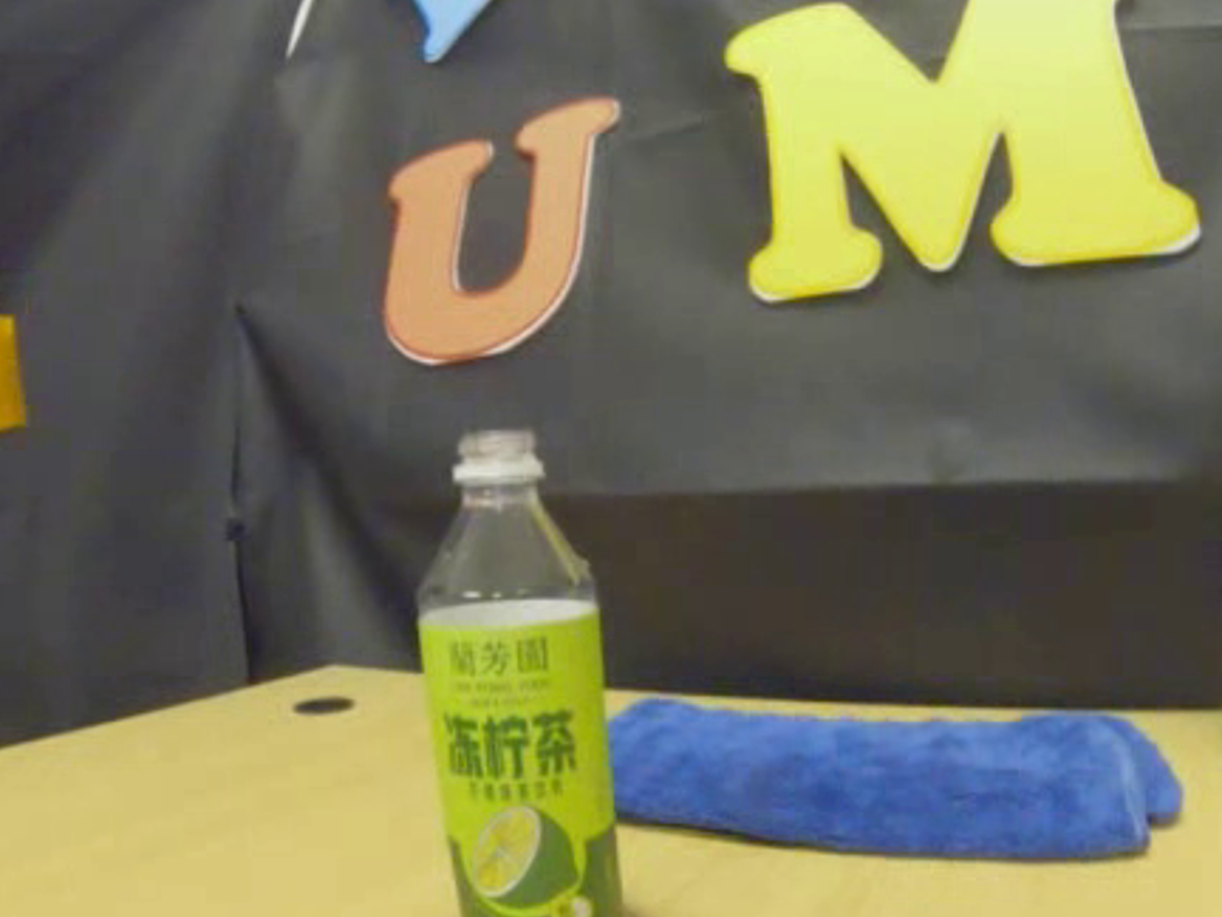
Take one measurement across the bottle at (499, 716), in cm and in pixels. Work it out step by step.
Actual size ≈ 5.6 cm
Edges: (432, 721), (604, 710)
Apparent size = √((604 − 432)² + (721 − 710)²) = 172 px
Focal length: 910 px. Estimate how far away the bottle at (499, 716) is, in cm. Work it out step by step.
Distance = focal length × actual size ÷ apparent size = 910 × 5.6 ÷ 172 = 29.6 cm
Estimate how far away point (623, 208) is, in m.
0.752
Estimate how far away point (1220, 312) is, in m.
0.507
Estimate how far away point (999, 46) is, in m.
0.564
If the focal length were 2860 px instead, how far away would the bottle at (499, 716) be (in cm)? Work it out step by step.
Distance = focal length × actual size ÷ apparent size = 2860 × 5.6 ÷ 172 = 93.1 cm
